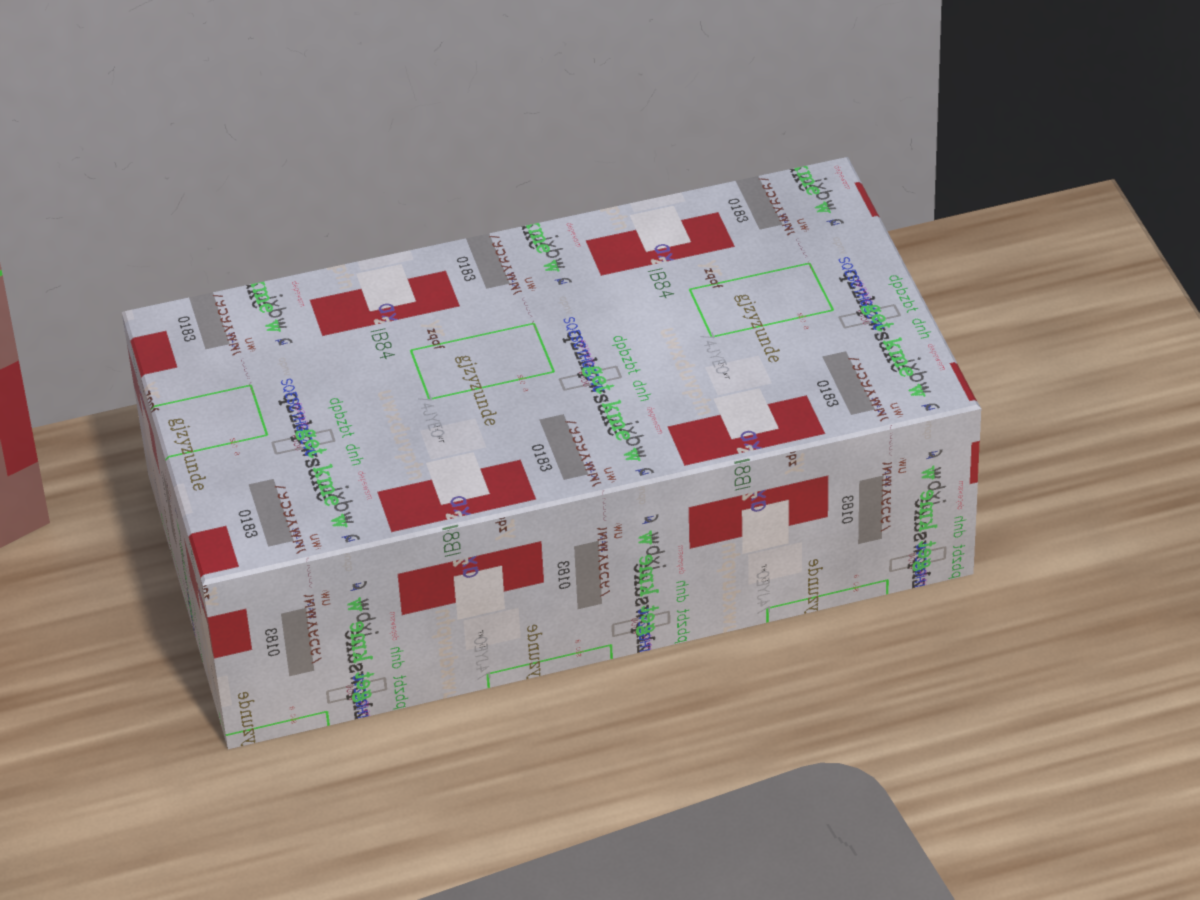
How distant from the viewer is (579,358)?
0.891m

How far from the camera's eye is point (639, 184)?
1.179 m

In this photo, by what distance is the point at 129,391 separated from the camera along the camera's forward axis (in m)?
1.173

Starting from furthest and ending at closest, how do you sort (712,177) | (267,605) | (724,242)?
1. (712,177)
2. (724,242)
3. (267,605)

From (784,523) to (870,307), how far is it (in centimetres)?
5.8

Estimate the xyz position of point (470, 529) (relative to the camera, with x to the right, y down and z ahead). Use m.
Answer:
(-0.029, 0.018, 0.855)

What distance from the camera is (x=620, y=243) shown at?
920 mm

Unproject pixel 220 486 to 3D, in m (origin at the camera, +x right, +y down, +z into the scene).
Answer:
(-0.086, 0.008, 0.864)

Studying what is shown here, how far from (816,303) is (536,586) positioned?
9.7 cm

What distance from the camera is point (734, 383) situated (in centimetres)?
88.3

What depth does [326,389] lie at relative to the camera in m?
0.886

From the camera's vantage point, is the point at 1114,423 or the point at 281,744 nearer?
the point at 281,744

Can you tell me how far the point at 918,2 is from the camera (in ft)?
3.815

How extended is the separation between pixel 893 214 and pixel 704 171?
72mm

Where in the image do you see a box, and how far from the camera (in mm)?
[551, 447], 870 mm

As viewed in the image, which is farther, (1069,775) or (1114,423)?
(1114,423)

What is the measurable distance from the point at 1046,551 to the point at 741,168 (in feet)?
0.975

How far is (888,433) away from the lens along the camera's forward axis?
0.872 metres
